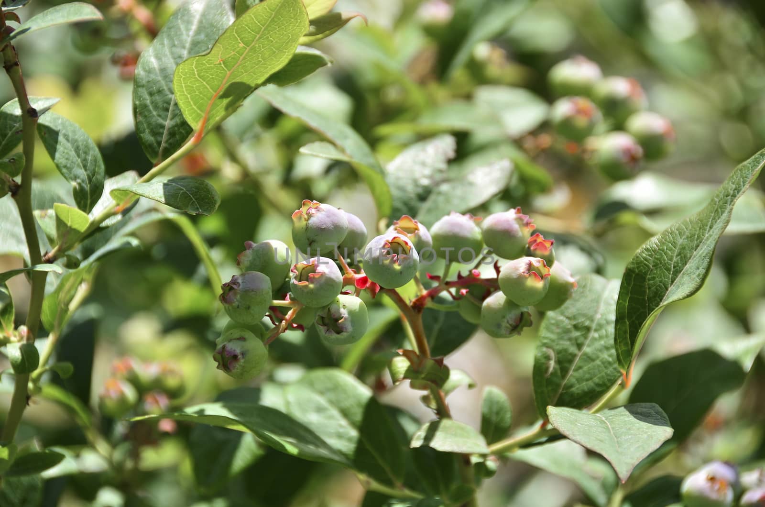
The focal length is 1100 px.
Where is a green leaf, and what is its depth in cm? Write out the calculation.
Pixel: (577, 347)
Edge pixels: (544, 416), (600, 276)
Span in the image = √((600 - 544)² + (416 - 276)²) = 151 px
True span ≈ 2.9 cm
Distance = focal length · true span / span in the image = 1100 · 2.9 / 151 = 21.1 cm
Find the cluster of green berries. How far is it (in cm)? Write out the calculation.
Pixel: (376, 270)
Edge pixels: (220, 298), (553, 255)
Span in the image = √((553 - 220)² + (298 - 255)²) = 336 px
True span ≈ 5.8 cm
Distance = focal length · true span / span in the image = 1100 · 5.8 / 336 = 19.0 cm
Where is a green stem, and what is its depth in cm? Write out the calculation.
Pixel: (521, 440)
Edge pixels: (489, 451), (557, 430)
Span in the image = √((557 - 489)² + (451 - 430)²) = 71 px
True span ≈ 1.4 cm
Distance = focal length · true span / span in the image = 1100 · 1.4 / 71 = 21.7 cm
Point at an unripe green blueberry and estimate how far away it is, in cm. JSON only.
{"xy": [391, 260], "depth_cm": 18.3}
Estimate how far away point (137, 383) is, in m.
0.275
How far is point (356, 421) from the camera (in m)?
0.225
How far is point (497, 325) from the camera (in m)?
0.193
